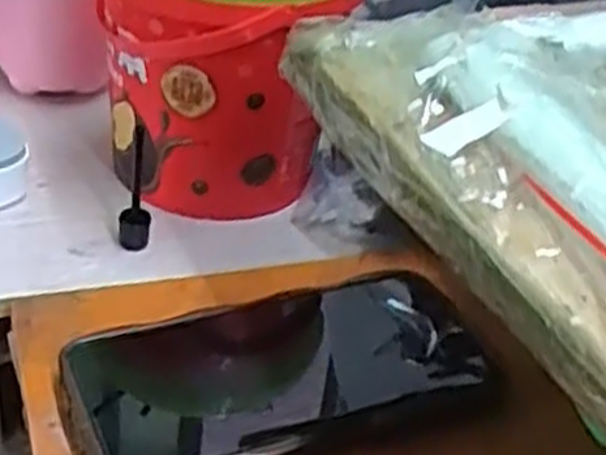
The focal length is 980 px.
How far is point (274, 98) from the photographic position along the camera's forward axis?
17.53 inches

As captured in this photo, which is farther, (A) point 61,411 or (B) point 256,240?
(B) point 256,240

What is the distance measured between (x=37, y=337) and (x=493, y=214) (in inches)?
8.23

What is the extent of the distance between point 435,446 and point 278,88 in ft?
0.556

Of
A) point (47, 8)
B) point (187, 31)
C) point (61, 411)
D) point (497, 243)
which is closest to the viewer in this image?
point (497, 243)

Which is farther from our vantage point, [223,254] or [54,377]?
[223,254]

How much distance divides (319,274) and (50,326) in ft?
0.403

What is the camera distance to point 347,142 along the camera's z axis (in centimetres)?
32.3

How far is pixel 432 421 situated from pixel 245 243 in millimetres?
135

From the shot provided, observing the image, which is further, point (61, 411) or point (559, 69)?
point (61, 411)

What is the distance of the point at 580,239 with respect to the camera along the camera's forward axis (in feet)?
0.827

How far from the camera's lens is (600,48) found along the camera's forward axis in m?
0.337

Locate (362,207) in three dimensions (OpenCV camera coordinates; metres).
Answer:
(0.029, -0.010, 0.479)

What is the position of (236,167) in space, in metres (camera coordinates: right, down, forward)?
(-0.032, -0.029, 0.469)

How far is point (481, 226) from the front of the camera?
0.268m

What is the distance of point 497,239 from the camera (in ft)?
0.859

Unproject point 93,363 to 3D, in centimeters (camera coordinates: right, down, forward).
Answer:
(-11.3, 7.3, 52.6)

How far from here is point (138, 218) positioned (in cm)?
45.6

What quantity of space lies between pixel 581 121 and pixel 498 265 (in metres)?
0.058

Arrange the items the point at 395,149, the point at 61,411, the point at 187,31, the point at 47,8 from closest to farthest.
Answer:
1. the point at 395,149
2. the point at 61,411
3. the point at 187,31
4. the point at 47,8

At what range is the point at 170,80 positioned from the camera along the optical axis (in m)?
0.437

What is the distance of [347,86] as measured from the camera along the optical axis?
32.6 cm

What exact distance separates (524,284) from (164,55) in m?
0.234
